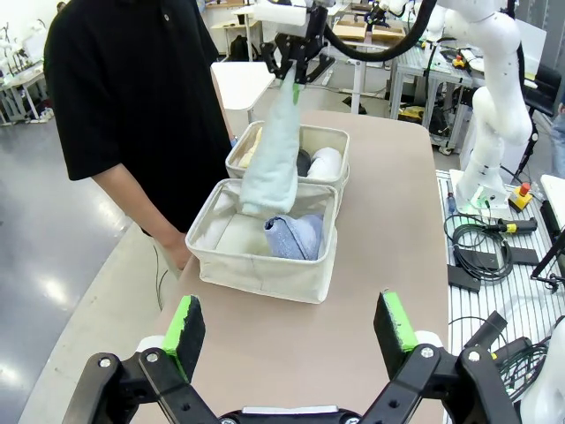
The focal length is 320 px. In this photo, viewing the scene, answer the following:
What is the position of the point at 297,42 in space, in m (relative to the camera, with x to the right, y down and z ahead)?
(0.025, -0.273, 0.455)

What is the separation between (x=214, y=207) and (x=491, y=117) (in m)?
0.82

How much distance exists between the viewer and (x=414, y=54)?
6.635ft

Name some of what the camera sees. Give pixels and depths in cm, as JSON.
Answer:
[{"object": "teal towel", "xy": [272, 150], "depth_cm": 50.1}, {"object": "white roll", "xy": [325, 162], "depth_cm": 79.5}]

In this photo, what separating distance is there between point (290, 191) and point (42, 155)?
365.3 cm

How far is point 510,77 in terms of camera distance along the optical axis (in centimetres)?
60.3

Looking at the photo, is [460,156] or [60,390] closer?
[60,390]

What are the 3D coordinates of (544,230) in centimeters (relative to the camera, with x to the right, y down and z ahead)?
(97.2, 5.7, 89.4)

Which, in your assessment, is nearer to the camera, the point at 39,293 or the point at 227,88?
the point at 227,88

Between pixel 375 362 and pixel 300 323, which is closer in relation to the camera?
pixel 375 362

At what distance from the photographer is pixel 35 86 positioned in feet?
12.16

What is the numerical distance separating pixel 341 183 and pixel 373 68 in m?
3.21

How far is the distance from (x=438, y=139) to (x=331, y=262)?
2.04 meters

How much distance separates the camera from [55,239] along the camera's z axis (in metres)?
1.99

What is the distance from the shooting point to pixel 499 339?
0.66 m

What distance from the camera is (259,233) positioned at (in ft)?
2.51

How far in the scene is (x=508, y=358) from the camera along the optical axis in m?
0.59

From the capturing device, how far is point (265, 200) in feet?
1.71
